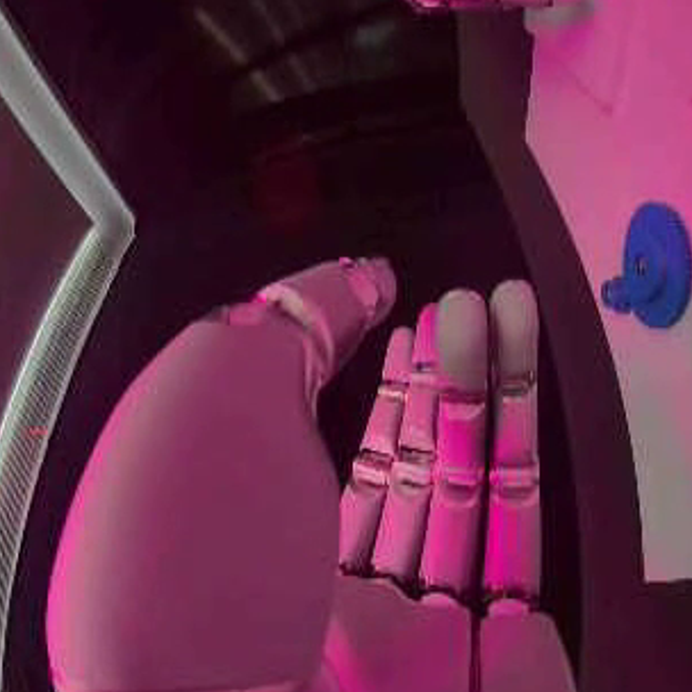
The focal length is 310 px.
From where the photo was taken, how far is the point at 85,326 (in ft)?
3.288

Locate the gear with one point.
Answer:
(654, 262)

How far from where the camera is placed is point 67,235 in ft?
3.232

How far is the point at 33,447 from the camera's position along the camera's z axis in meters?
0.762

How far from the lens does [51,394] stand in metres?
0.852

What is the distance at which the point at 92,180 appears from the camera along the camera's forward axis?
3.490ft

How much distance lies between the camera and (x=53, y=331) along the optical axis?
2.911 ft

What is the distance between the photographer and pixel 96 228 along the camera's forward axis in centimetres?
109.1

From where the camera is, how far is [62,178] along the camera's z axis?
95.9 centimetres
